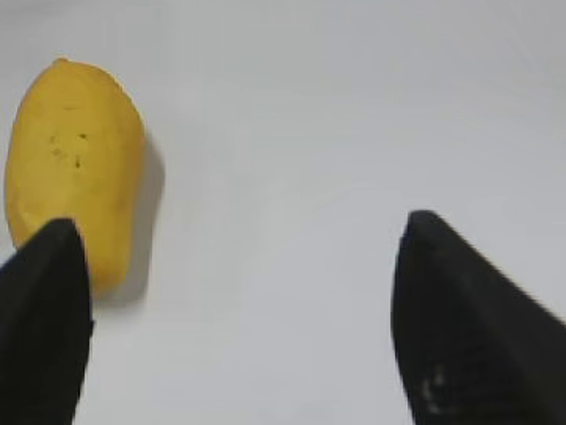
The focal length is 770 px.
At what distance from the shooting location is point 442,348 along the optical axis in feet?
0.332

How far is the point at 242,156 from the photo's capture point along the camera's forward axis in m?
0.392

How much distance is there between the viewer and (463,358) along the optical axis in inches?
3.71

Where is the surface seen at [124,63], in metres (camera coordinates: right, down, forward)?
(-0.088, -0.082, 0.418)

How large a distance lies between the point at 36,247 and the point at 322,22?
35.8 cm

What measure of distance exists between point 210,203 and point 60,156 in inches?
3.25

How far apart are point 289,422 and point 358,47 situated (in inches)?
8.29

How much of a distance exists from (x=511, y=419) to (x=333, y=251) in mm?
289

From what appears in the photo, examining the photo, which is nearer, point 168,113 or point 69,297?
point 69,297

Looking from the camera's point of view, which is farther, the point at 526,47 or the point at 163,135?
the point at 526,47

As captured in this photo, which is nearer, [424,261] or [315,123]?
[424,261]

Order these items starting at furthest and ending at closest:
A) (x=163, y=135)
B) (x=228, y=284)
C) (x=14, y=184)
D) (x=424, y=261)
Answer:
(x=163, y=135) → (x=228, y=284) → (x=14, y=184) → (x=424, y=261)

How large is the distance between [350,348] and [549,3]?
251 mm

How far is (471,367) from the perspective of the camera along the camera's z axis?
92 mm

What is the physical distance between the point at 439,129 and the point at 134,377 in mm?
198

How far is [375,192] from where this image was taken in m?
0.386

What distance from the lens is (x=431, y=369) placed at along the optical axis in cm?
10.7

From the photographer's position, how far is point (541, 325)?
8.9 cm

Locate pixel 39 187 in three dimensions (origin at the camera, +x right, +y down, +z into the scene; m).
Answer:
(-0.101, -0.010, 0.319)

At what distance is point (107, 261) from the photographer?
322 millimetres

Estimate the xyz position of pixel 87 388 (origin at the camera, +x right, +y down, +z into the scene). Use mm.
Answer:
(-82, 73, 331)

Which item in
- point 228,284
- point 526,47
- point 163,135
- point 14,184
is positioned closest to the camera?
point 14,184

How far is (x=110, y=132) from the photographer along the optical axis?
335mm
